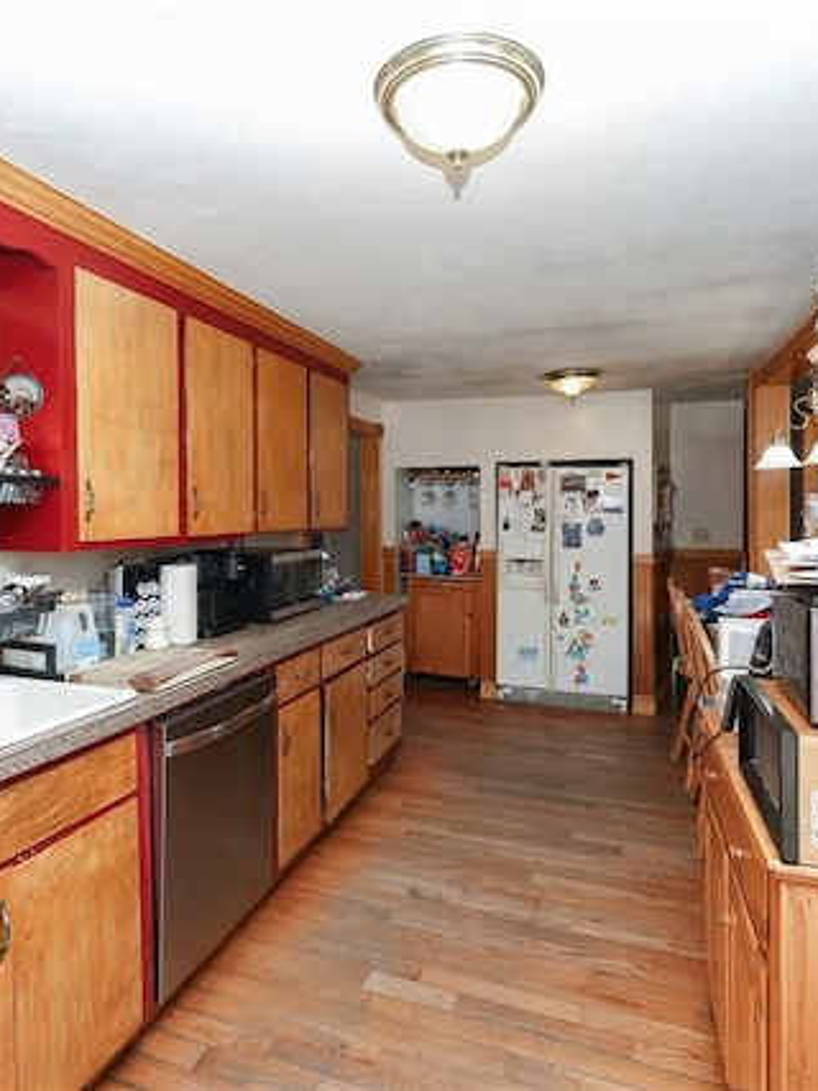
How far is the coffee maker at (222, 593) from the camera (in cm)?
284.8
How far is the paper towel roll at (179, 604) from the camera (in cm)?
254.3
